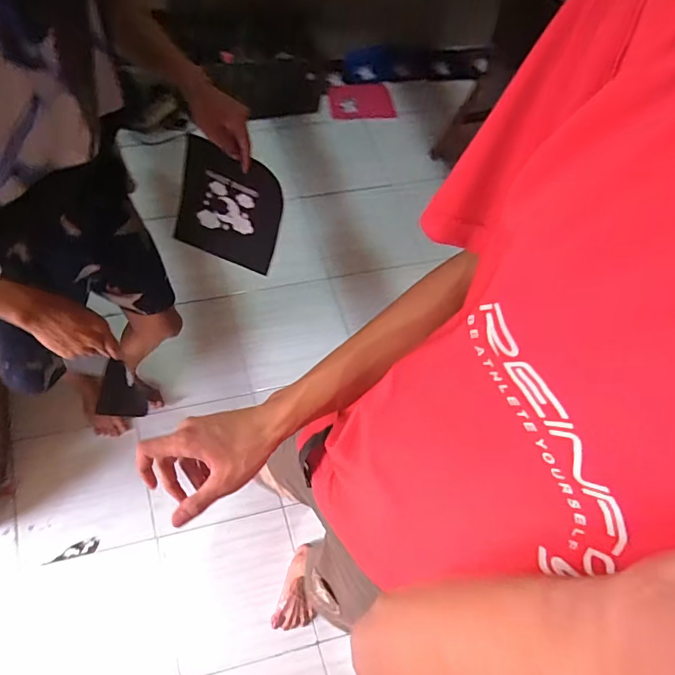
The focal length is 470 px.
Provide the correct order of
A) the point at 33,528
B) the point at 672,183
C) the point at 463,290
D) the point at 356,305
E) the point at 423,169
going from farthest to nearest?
the point at 423,169, the point at 356,305, the point at 33,528, the point at 463,290, the point at 672,183

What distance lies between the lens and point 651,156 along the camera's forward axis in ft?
0.646

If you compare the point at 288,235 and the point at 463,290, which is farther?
the point at 288,235

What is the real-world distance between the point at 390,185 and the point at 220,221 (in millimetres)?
1493

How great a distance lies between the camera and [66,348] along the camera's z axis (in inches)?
23.65

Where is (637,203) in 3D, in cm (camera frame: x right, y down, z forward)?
(10.4, -4.5, 20.2)

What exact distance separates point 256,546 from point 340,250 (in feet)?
3.946

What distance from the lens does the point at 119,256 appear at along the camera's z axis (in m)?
0.889

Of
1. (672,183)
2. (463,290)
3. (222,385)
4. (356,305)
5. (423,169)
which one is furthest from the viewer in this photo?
(423,169)

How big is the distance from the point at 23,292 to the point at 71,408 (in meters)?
1.094

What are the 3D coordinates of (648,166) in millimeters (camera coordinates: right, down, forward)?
(104, -56, 198)

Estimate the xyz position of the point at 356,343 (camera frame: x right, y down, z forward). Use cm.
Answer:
(1.4, 0.9, 46.2)

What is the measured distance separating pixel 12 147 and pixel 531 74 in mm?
566

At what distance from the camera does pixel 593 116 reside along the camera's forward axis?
212mm

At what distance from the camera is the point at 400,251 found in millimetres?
2155

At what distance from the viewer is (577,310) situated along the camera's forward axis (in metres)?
0.222

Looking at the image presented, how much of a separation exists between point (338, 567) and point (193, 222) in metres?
0.699

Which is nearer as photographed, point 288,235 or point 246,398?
point 246,398

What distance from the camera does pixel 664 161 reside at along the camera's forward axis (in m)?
0.194

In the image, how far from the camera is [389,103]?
2.531 meters

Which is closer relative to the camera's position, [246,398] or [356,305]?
[246,398]

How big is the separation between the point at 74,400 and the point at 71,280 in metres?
0.830

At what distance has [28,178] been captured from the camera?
1.958ft
